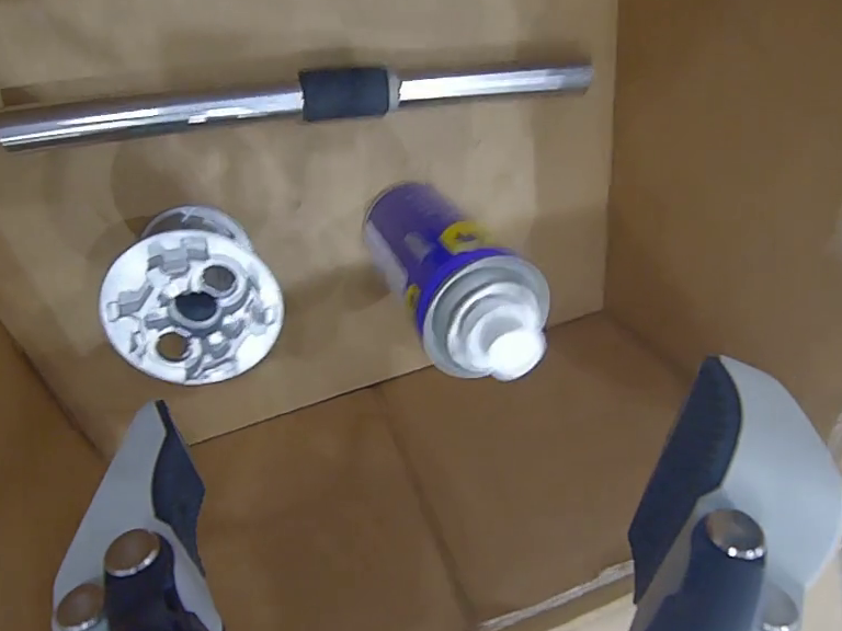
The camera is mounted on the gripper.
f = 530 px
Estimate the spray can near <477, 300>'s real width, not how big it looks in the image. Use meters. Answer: 0.039
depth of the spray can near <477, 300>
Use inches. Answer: 6.6
